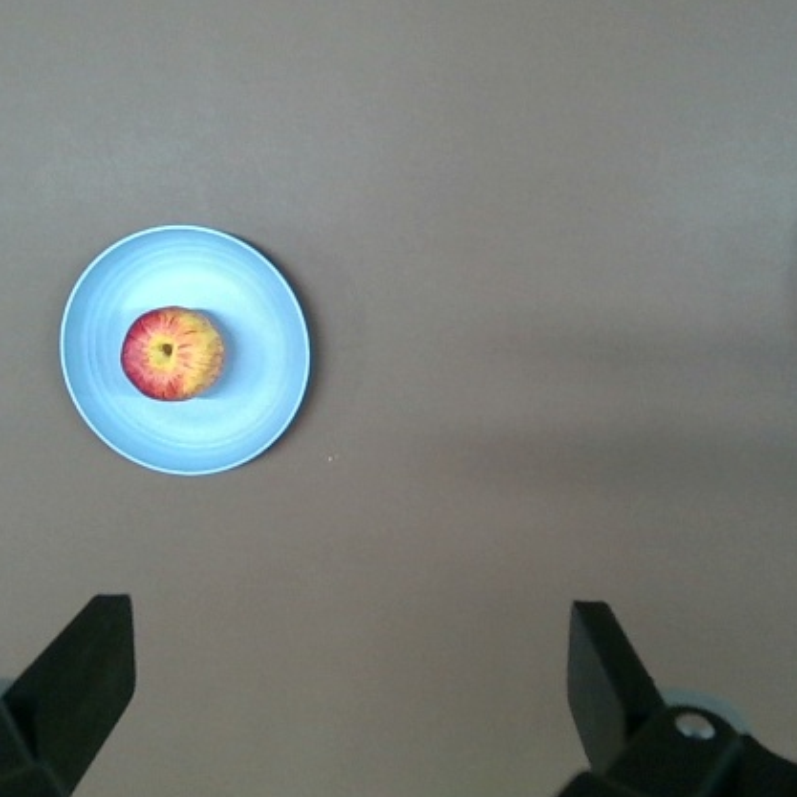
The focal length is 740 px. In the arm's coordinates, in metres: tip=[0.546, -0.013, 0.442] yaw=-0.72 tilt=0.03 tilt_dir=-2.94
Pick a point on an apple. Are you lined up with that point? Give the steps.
Apple: at (172, 354)
Spot straight below the gripper: (397, 378)
Gap right in the picture ≈ -0.164 m
Gap up in the picture ≈ 0.029 m
Picture right, in the arm's axes = (cos(yaw), sin(yaw)) = (cos(-0.72), sin(-0.72)) = (0.752, -0.659)
Picture up, in the arm's axes = (-sin(yaw), cos(yaw)) = (0.659, 0.752)
Move = gap right · picture right + gap up · picture up = -0.164 · (0.752, -0.659) + 0.029 · (0.659, 0.752) = (-0.104, 0.130) m
New position = tip + move = (0.546, -0.013) + (-0.104, 0.130) = (0.442, 0.117) m
Distance to move = √((-0.104)² + 0.130²) = 0.166 m
Lined up (within 0.02 m)? 0.166 ≥ 0.02, so no
